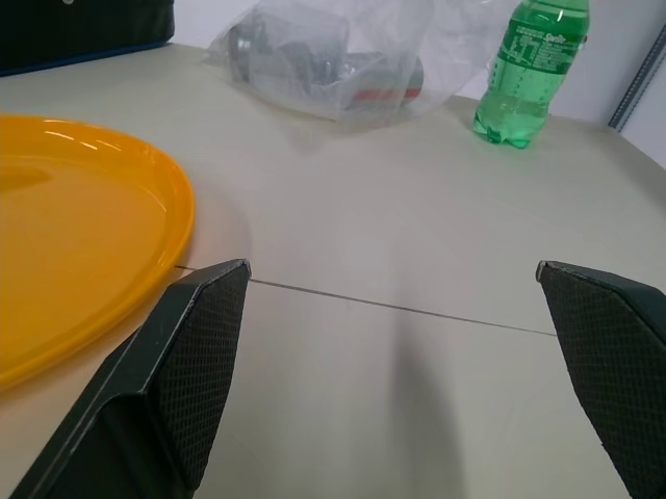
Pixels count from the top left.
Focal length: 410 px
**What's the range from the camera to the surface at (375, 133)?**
Around 0.414 m.

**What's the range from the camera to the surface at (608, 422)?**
Around 0.074 m.

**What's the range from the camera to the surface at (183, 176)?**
Around 0.233 m.

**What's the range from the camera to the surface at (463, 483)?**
Around 0.137 m.

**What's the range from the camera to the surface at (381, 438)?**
Around 0.146 m.

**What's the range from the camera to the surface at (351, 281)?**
Around 0.216 m.

